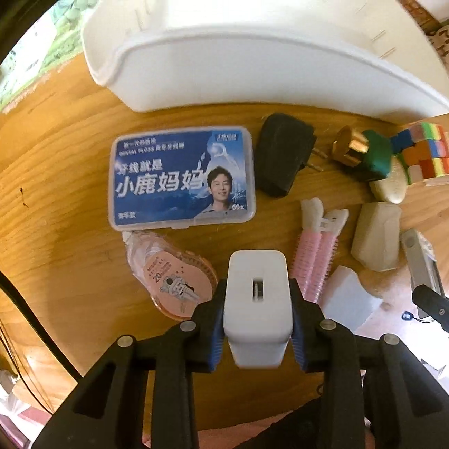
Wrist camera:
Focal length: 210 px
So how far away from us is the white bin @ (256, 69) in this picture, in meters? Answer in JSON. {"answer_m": 0.099}
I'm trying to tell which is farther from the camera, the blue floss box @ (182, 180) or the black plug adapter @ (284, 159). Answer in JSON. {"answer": "black plug adapter"}
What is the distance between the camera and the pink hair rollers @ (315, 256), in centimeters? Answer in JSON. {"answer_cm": 16.2}
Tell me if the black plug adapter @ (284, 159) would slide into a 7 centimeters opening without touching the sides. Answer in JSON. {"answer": true}
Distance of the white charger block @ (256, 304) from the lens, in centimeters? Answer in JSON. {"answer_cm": 9.7}
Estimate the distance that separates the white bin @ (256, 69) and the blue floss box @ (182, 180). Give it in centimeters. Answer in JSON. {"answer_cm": 8.1}
